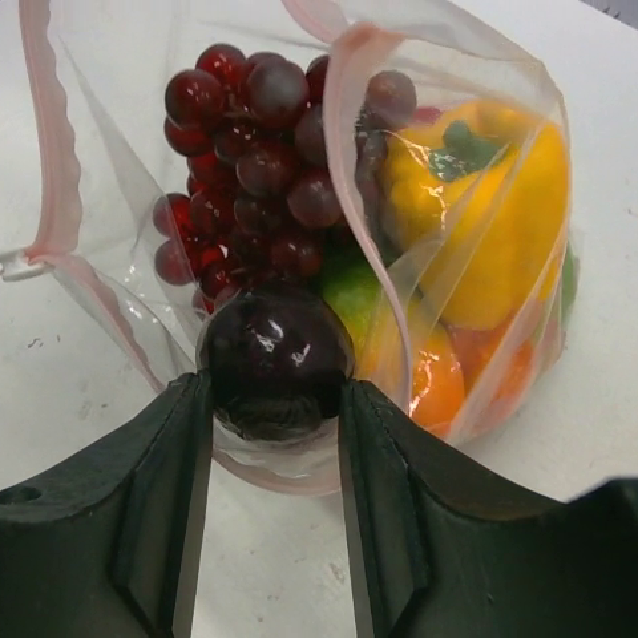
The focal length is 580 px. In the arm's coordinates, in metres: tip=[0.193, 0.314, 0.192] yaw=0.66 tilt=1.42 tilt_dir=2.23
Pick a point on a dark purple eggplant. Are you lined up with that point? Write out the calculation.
Dark purple eggplant: pixel (275, 352)
Going straight down, the gripper lands at: (275, 388)
Gap right in the picture ≈ 0.001 m
Gap up in the picture ≈ 0.001 m
Picture right, in the arm's axes = (cos(yaw), sin(yaw)) = (cos(0.66), sin(0.66)) = (0.790, 0.613)
Picture up, in the arm's axes = (-sin(yaw), cos(yaw)) = (-0.613, 0.790)
Move = gap right × picture right + gap up × picture up = 0.001 × (0.790, 0.613) + 0.001 × (-0.613, 0.790) = (0.000, 0.001) m
Target = tip + move = (0.193, 0.314) + (0.000, 0.001) = (0.193, 0.315) m
Distance to move = √(0.000² + 0.001²) = 0.001 m
Lined up (within 0.02 m)? 0.001 < 0.02, so yes
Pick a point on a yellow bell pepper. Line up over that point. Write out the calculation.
Yellow bell pepper: pixel (491, 200)
Going straight down, the gripper lands at: (275, 388)
Gap right in the picture ≈ 0.072 m
Gap up in the picture ≈ 0.075 m
Picture right, in the arm's axes = (cos(yaw), sin(yaw)) = (cos(0.66), sin(0.66)) = (0.790, 0.613)
Picture up, in the arm's axes = (-sin(yaw), cos(yaw)) = (-0.613, 0.790)
Move = gap right × picture right + gap up × picture up = 0.072 × (0.790, 0.613) + 0.075 × (-0.613, 0.790) = (0.011, 0.103) m
Target = tip + move = (0.193, 0.314) + (0.011, 0.103) = (0.204, 0.417) m
Distance to move = √(0.011² + 0.103²) = 0.104 m
Lined up already (within 0.02 m)? 0.104 ≥ 0.02, so no
